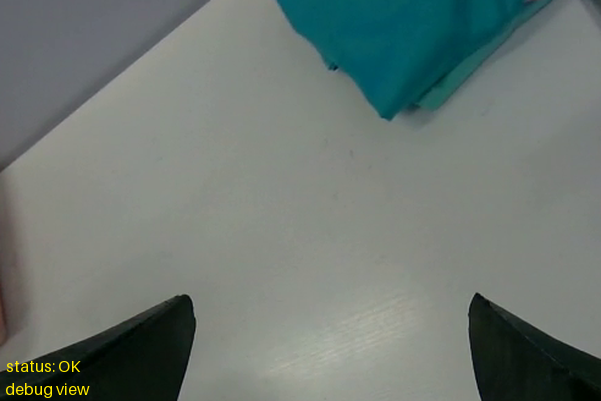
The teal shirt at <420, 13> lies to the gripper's right.
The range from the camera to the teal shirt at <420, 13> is 431 mm.
